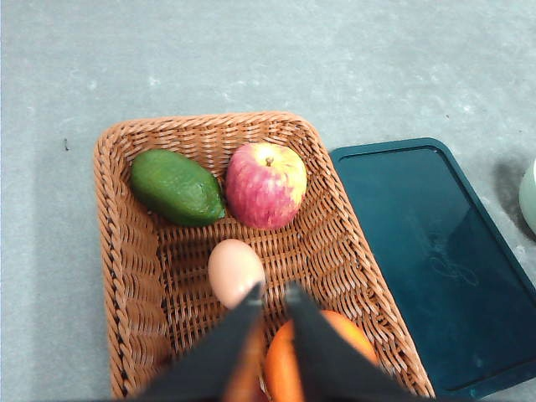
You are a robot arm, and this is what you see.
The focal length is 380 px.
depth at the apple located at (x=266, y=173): 30 cm
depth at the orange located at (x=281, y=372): 25 cm
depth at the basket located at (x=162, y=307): 30 cm
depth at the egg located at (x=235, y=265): 29 cm
